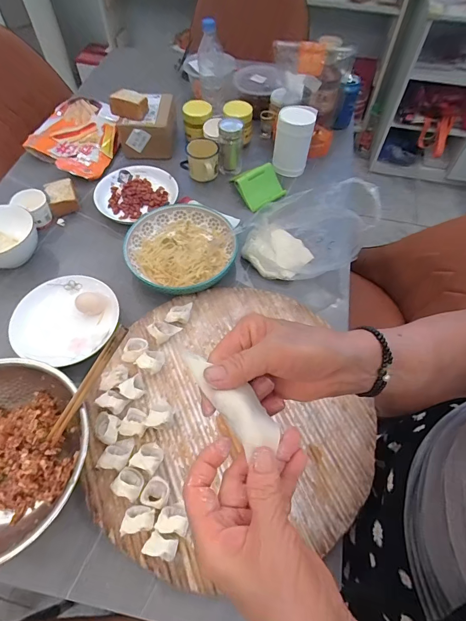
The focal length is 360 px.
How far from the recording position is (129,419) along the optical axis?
50.4 centimetres

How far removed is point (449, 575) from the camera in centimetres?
32.4

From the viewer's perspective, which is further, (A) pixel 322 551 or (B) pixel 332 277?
(B) pixel 332 277

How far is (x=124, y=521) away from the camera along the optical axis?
0.439 m

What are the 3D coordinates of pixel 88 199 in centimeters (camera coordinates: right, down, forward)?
(-32.1, -24.8, 79.2)

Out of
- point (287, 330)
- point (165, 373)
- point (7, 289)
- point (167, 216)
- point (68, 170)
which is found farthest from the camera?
point (68, 170)

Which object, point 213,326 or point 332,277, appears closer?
point 213,326

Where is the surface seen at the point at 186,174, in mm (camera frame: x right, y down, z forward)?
(-109, -320, 838)

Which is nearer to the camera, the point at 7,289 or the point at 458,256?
the point at 7,289

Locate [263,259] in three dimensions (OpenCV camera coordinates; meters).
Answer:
(0.056, -0.095, 0.665)

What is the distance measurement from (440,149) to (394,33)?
0.683 metres

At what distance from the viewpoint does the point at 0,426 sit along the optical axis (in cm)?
50.3

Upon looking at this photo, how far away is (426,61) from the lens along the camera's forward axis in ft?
5.356

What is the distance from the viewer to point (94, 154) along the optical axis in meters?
0.849

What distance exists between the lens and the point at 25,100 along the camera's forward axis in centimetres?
112.0

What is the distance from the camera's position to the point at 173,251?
68.4 centimetres

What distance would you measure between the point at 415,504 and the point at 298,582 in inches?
10.31

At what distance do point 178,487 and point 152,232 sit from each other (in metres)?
0.476

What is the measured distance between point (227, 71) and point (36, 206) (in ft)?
2.253

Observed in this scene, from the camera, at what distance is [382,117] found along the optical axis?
2.149 m

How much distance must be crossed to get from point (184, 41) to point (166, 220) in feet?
5.454

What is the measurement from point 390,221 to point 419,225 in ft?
0.559

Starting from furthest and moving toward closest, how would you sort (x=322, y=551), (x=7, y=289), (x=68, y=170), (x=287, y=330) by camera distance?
1. (x=68, y=170)
2. (x=7, y=289)
3. (x=322, y=551)
4. (x=287, y=330)
